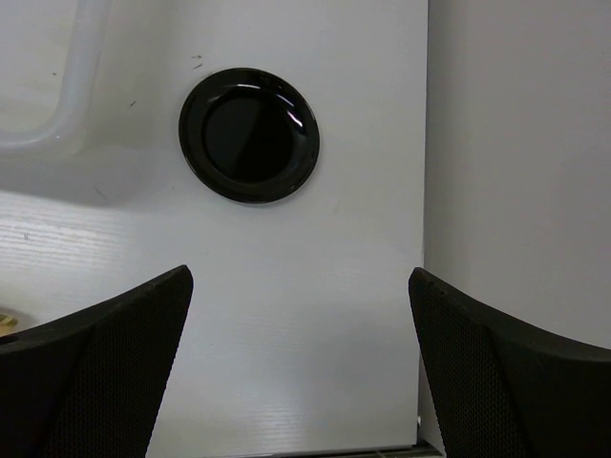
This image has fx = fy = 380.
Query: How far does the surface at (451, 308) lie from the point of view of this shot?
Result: 10.1 cm
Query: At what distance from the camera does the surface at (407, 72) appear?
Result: 48.8 cm
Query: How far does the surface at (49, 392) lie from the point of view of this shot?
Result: 7.0 cm
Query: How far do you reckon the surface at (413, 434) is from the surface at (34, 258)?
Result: 43.6 cm
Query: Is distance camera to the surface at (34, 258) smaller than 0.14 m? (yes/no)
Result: No
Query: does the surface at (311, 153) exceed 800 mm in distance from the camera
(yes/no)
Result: No
